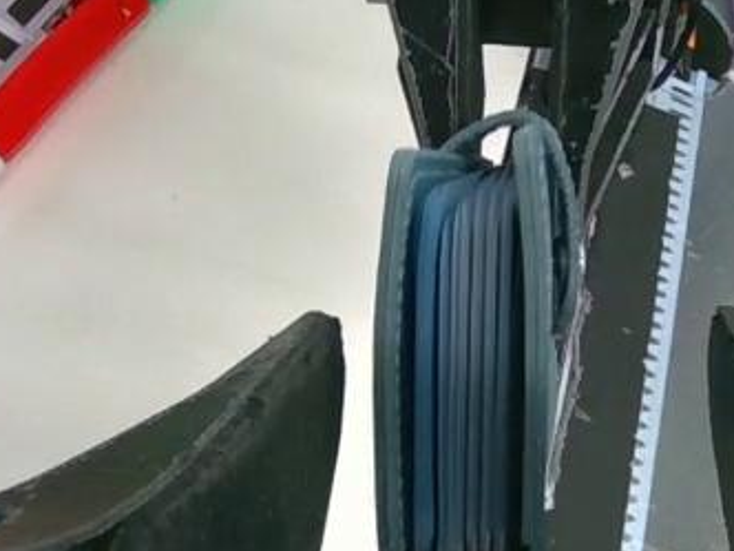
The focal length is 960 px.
### Estimate depth: the surface at <12, 459>. [centimeters] Tell me briefly.
Roughly 47.9 cm from the viewpoint.

### does the surface at <381, 392> sit closer to the lens than the surface at <591, 487> does
True or false?
True

### What's the z-distance of the surface at <664, 321> from the camera in centimeters? Answer in a sentence.
Its depth is about 58.2 cm.

### Of the two, the surface at <414, 498> and the surface at <228, 361>, which one is farther back? Answer in a sentence.
My answer is the surface at <228, 361>.

### From this vantage point, how far off is the surface at <131, 102> in centimeters? Tell me briefly.
55.3 cm or so.

